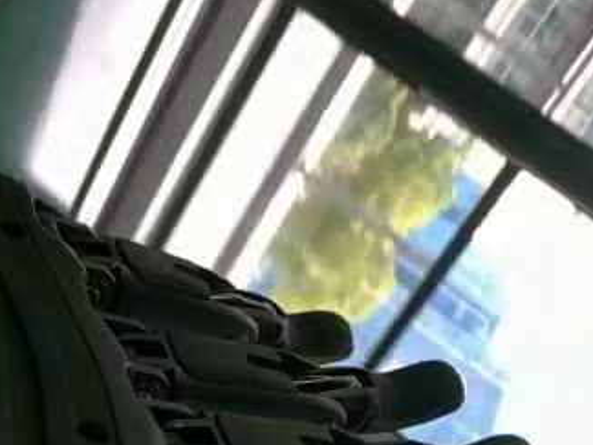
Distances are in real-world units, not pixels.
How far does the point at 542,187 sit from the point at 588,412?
0.66m

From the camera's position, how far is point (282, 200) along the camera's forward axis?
240.1 cm

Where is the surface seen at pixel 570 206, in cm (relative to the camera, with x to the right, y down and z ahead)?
(74.6, -4.5, 205.9)

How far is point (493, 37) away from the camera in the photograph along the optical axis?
81.88 inches

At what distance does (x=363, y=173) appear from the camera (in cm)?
228.4

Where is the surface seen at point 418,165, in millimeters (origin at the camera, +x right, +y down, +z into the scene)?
(351, -161, 2212)

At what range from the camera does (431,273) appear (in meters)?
2.23

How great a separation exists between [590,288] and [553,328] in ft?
0.52

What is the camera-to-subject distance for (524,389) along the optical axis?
7.215ft

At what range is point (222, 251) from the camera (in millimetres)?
2501

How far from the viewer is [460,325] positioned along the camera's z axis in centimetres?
223.2

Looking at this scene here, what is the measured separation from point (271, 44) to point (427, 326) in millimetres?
933

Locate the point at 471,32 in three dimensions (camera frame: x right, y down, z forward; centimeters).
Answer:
(48.0, -52.2, 210.1)

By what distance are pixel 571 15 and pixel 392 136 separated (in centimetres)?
59.4

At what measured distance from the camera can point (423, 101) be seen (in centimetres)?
217.3

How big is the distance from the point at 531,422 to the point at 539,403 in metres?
0.06

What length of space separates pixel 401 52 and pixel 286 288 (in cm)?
78.9

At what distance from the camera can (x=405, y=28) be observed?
2154 millimetres
